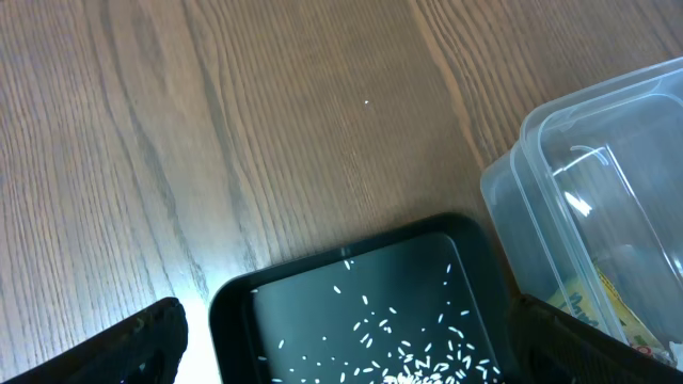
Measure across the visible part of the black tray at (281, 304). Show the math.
True size: about 20.2 cm
Opposite edges: (213, 298), (508, 298)
Size in the image = 508 - 213 = 295 px
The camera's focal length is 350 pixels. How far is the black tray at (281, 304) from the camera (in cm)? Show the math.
Depth = focal length * true size / size in the image = 350 * 20.2 / 295 = 24.0 cm
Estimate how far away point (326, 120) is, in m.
0.286
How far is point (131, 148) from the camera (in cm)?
28.2
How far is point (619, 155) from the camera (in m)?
0.275
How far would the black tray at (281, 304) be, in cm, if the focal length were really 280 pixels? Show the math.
Depth = focal length * true size / size in the image = 280 * 20.2 / 295 = 19.2 cm
